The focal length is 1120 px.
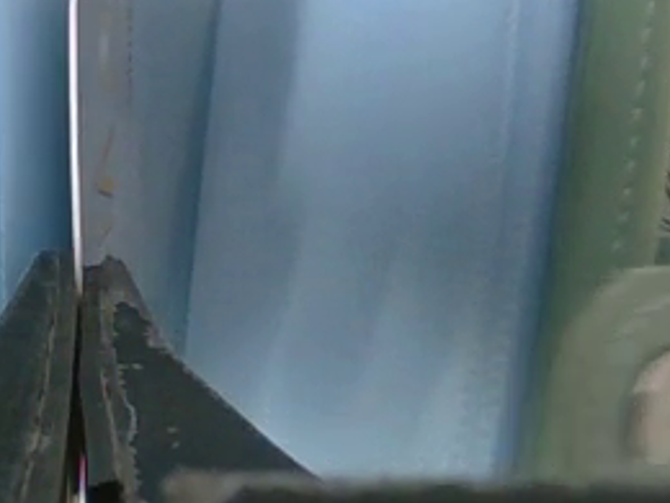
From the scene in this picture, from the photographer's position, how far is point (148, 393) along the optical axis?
0.316 feet

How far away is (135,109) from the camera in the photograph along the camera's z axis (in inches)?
5.60

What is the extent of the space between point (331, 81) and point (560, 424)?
48 mm

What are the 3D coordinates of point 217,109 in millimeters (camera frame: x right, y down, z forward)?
(-16, -19, 151)

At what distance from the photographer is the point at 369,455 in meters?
0.151

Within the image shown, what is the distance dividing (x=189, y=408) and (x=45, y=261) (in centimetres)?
5.1

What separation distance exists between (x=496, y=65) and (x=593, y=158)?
0.015 m

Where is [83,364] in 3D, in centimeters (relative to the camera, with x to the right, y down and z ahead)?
(-2.4, 1.1, 10.5)

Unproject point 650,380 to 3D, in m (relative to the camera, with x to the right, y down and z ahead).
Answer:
(0.033, 0.014, 0.134)

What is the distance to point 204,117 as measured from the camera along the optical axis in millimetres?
152

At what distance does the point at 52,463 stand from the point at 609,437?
2.91 inches

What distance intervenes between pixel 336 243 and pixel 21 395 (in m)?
0.060

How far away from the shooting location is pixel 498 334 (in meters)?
0.138

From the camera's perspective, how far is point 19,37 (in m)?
0.128

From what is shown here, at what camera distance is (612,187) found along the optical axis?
13.2 centimetres

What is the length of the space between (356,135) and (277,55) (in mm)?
16

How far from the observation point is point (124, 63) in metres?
0.139

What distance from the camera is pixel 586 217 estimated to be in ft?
0.439
